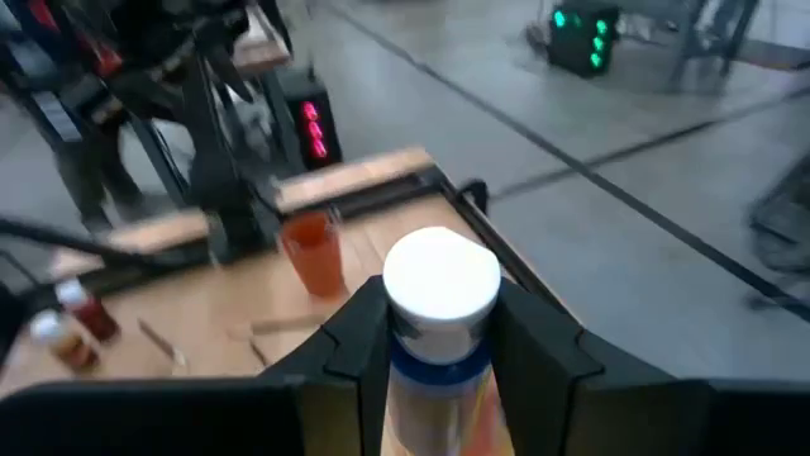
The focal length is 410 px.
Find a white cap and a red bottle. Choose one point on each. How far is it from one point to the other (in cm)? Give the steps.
White cap: pixel (439, 270), depth ≈ 9.4 cm
Red bottle: pixel (82, 304), depth ≈ 54.2 cm
Offset in the image plane ≈ 44.5 cm
Depth offset = 54.2 - 9.4 = 44.8 cm
Straight-line distance = √(offset in the image plane² + depth offset²) = √(44.5² + 44.8²) = 63.1 cm
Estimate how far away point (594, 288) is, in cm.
162.6
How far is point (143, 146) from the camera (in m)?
1.714
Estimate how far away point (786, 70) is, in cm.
292.8
